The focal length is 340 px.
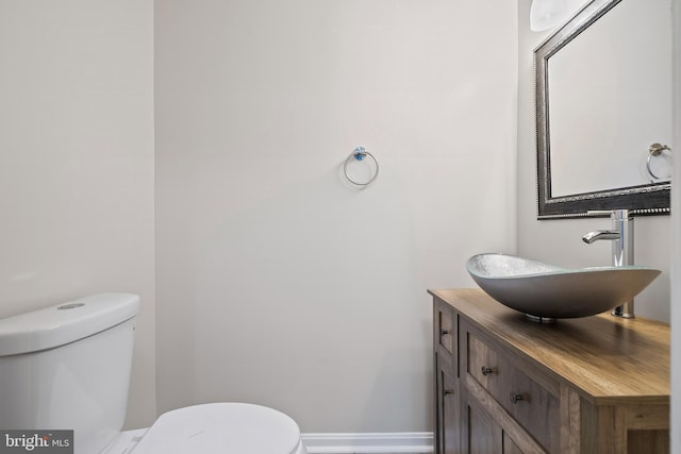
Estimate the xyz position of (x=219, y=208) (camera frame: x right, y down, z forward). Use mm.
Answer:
(-552, -83, 1566)

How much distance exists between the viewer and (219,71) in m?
1.56

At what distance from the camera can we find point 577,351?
66cm

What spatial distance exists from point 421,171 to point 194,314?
4.03 ft

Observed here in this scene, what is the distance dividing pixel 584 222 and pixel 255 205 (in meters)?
1.28

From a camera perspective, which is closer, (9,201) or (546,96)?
(9,201)

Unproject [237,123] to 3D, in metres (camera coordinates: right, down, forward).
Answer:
(-0.47, -0.47, 1.57)

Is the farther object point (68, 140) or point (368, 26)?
point (368, 26)

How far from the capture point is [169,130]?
5.13ft

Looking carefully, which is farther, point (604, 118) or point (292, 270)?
point (292, 270)

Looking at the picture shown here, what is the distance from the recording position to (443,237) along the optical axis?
1572mm

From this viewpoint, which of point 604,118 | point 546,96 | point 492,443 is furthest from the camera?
point 546,96

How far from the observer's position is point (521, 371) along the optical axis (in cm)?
70

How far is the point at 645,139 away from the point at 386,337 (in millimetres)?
1160

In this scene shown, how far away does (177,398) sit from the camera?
1567 mm

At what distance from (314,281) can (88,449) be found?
3.03 ft

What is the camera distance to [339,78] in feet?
5.12

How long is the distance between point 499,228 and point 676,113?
1.35 metres

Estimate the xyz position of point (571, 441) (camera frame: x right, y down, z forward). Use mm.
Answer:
(373, 346, 552)

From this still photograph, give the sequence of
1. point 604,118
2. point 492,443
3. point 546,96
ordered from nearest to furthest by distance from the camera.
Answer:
point 492,443 < point 604,118 < point 546,96

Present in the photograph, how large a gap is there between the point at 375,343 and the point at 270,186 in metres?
0.87

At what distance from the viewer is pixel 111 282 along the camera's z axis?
50.9 inches

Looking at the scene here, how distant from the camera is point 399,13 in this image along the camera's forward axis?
155 cm
